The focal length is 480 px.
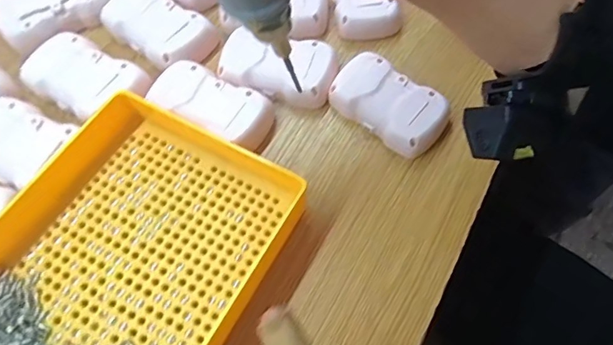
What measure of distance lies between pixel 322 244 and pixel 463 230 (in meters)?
0.096

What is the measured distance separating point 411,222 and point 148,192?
175 mm

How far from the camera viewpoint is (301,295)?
0.997 ft

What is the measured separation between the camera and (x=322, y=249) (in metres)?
0.317

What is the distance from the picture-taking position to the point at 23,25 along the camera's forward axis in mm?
397

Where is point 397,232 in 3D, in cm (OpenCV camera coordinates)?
(6.2, 4.0, 32.0)

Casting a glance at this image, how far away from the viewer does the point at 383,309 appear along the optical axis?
30.2 centimetres

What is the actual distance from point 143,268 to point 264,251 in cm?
7.2

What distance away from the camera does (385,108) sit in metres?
0.339

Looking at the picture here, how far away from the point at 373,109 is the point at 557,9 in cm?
14.9

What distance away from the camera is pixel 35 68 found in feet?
1.235

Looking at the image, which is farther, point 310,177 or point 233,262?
point 310,177

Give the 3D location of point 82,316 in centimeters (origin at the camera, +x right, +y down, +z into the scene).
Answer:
(-12.5, 8.1, 30.4)

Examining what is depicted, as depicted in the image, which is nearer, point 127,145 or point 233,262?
point 233,262

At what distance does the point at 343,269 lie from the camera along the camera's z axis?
1.024 ft

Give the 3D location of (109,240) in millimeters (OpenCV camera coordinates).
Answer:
(-119, 41, 324)

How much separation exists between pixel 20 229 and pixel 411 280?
0.803ft

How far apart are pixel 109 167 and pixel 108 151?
0.012 metres

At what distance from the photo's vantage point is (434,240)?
1.038ft

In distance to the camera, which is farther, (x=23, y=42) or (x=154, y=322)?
(x=23, y=42)

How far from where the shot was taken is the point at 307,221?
325 millimetres

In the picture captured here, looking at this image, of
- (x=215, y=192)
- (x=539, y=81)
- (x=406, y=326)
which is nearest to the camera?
(x=539, y=81)

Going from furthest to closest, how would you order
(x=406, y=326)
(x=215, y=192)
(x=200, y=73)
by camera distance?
1. (x=200, y=73)
2. (x=215, y=192)
3. (x=406, y=326)
